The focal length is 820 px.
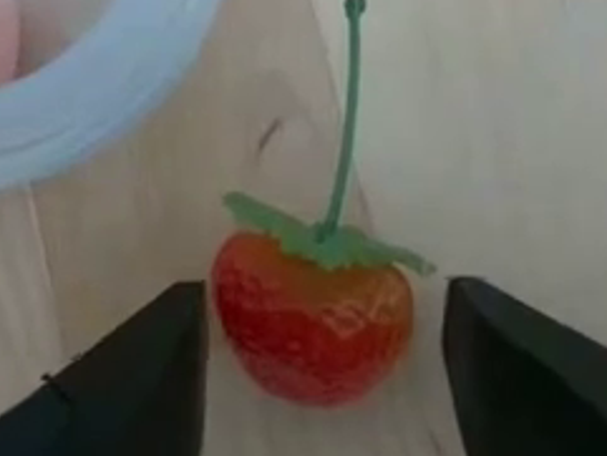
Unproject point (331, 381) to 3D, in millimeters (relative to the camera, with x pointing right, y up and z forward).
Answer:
(3, -19, 103)

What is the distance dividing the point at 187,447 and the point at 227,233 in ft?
0.114

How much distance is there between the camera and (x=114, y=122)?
0.114 meters

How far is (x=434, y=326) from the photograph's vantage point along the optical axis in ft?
0.377

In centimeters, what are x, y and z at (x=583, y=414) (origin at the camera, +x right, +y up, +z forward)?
(2.4, -1.6, 7.3)

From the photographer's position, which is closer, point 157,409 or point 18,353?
point 157,409

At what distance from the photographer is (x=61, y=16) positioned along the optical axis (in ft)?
0.384

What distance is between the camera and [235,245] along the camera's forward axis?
0.111m

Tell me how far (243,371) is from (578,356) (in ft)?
0.158

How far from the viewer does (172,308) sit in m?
0.095

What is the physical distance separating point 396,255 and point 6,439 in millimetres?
62

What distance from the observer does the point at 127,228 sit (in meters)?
0.117

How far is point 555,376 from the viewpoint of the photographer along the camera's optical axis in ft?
0.256

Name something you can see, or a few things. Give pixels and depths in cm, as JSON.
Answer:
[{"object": "small red strawberry", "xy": [313, 316], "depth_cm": 10.1}]

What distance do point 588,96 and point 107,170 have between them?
0.069 meters

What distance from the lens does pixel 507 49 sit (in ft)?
0.382

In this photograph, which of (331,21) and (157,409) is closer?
(157,409)
